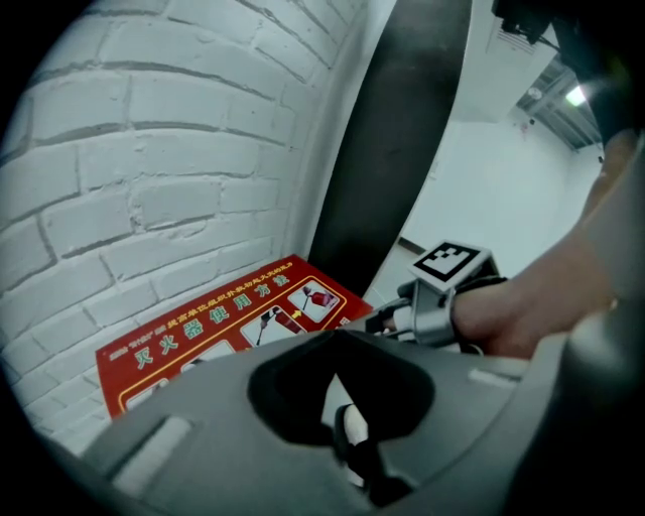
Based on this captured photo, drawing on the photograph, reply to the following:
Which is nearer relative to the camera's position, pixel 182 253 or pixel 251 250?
pixel 182 253

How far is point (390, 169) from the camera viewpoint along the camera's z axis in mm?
257

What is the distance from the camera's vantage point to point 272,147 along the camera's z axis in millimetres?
213

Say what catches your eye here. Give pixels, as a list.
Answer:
- white brick wall [151,181]

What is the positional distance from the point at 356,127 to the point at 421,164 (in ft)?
0.519

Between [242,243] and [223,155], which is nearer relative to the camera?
[223,155]

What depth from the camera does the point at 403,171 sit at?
245mm

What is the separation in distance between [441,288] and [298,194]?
29.8cm

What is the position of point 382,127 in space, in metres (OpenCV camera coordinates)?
(0.115, -0.259, 0.237)

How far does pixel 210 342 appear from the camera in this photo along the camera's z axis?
0.438ft

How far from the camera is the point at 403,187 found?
254 mm

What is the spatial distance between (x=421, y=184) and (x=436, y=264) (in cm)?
18.7

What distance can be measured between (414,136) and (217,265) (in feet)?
1.415

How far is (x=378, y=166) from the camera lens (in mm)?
266

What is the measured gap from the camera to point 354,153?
28.2cm

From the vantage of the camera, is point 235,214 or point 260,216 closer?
point 235,214

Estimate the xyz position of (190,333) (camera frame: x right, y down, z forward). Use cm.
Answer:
(-15.4, 8.8, 13.1)

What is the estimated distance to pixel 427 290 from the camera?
0.375 feet
